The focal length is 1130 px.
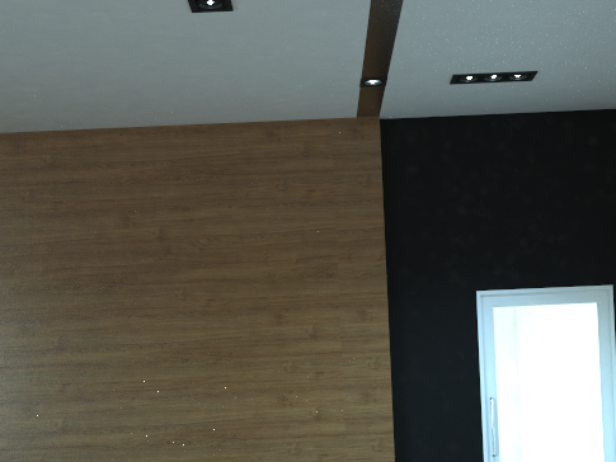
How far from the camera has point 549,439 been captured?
973 centimetres

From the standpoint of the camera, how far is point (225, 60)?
818 cm

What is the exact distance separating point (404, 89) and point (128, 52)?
235 cm

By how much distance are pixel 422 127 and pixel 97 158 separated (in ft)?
9.37

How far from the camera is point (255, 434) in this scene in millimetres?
9642

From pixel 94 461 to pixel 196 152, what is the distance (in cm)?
283

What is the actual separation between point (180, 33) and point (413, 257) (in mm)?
3311

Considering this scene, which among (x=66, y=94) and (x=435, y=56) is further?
(x=66, y=94)

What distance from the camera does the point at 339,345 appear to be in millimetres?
9742

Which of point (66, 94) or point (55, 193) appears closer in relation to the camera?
point (66, 94)

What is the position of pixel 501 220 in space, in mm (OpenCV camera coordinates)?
(1698, -90, 9973)

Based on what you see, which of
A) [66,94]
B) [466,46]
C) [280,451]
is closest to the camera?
[466,46]

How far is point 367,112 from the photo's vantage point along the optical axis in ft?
32.4

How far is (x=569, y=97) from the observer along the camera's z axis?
31.6 ft

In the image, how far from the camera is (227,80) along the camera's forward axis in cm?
870

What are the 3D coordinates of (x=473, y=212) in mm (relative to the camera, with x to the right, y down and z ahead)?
(1453, -156, 9988)

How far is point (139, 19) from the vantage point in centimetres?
726

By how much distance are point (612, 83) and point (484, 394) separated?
279cm

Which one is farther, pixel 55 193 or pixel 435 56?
pixel 55 193

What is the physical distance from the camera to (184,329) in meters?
9.78

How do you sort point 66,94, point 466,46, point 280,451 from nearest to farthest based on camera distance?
point 466,46
point 66,94
point 280,451

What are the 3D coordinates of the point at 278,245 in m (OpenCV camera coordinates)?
(-0.25, 0.13, 9.87)

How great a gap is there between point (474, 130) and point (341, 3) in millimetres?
3270
